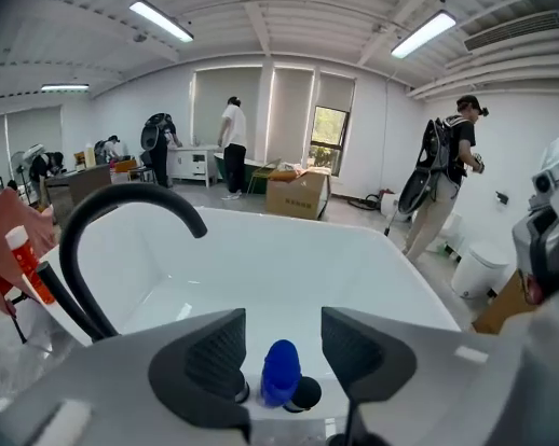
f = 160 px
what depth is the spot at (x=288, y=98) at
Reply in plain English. Maybe 9.8ft.
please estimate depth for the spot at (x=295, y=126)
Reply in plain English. Looks like 10.6ft.
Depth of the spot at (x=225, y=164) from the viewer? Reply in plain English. About 8.0ft from the camera.
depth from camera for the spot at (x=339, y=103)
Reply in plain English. Roughly 9.6ft.
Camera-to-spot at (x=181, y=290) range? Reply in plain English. 2.8ft.
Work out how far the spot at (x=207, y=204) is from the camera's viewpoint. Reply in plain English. Estimated at 7.9ft.
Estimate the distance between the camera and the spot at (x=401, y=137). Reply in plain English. That's 9.2ft.
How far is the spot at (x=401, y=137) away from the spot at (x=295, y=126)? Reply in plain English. My estimate is 7.8ft.
